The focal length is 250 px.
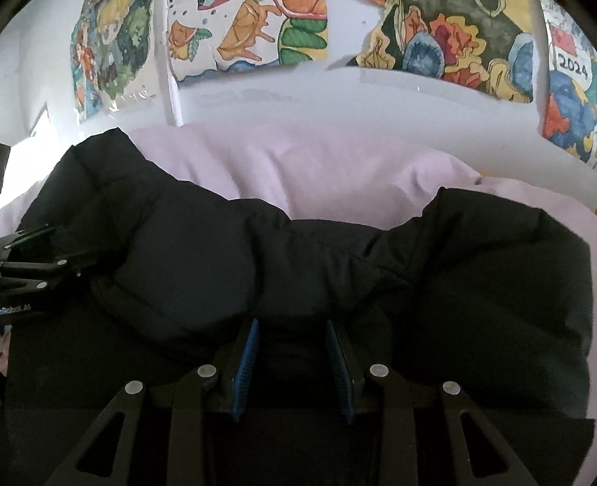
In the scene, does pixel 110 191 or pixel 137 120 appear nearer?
pixel 110 191

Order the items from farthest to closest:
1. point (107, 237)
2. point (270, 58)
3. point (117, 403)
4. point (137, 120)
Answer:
point (137, 120) → point (270, 58) → point (107, 237) → point (117, 403)

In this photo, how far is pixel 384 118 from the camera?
25.9cm

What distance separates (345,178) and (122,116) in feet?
1.813

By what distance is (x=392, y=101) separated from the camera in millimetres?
242

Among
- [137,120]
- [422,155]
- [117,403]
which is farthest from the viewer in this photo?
[137,120]

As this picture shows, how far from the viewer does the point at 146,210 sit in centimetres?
12.5

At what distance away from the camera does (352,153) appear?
7.84 inches

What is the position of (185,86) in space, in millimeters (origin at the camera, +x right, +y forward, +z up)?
(-184, 317, 262)

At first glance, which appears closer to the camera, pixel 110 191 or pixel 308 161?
pixel 110 191

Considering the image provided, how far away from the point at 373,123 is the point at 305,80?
0.100 m

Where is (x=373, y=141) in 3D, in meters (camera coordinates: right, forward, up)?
(0.070, 0.213, 0.096)

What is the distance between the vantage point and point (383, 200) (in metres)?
0.158

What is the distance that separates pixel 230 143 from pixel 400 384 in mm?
228

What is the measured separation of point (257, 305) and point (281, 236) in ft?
0.121

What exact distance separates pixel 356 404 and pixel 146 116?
55.1cm

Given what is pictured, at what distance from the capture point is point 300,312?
0.113 m

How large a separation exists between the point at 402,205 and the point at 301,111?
211 mm

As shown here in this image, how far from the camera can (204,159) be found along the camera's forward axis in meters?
0.202

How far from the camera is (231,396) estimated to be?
0.064m

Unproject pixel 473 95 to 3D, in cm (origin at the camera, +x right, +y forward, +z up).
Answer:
(20.0, 19.1, 17.4)

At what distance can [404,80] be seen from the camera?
221 mm

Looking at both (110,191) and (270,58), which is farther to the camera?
(270,58)
